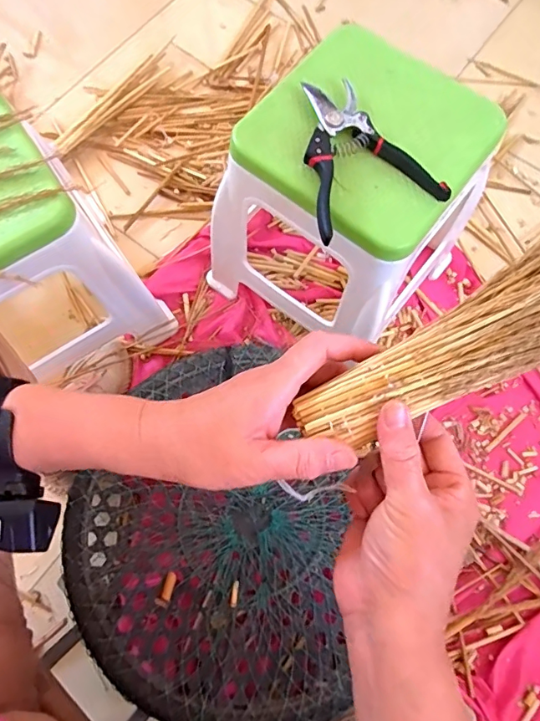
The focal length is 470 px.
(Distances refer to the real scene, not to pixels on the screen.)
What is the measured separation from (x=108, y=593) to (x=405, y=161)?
0.526 meters

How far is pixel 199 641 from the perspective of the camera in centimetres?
44.9

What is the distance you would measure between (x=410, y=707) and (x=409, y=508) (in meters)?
0.090

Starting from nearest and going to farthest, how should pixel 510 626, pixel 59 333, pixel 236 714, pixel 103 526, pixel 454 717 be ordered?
pixel 454 717
pixel 236 714
pixel 103 526
pixel 510 626
pixel 59 333

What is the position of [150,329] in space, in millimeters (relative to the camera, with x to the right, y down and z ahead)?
(-190, -48, 751)

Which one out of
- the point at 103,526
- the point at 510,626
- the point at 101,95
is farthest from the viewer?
the point at 101,95

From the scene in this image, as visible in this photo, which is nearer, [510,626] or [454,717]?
[454,717]

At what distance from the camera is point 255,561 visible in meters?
0.479

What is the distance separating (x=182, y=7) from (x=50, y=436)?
108.8 centimetres

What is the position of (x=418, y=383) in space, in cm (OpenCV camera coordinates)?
(7.8, 1.2, 25.0)

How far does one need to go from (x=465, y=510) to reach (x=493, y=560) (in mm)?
518

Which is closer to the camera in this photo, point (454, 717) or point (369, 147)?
point (454, 717)

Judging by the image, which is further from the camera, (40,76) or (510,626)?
(40,76)

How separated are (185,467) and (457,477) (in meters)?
0.154

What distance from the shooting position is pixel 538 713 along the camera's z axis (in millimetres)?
630

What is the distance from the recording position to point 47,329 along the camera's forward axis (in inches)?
30.81

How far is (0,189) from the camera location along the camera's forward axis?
1.628 feet

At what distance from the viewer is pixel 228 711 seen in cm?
42.8

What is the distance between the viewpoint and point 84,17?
4.462ft

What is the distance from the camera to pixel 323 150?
19.20 inches

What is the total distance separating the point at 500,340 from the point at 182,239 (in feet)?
2.277

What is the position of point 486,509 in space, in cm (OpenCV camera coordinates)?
(32.5, 22.4, 71.0)

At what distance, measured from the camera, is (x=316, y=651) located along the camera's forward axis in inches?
17.75
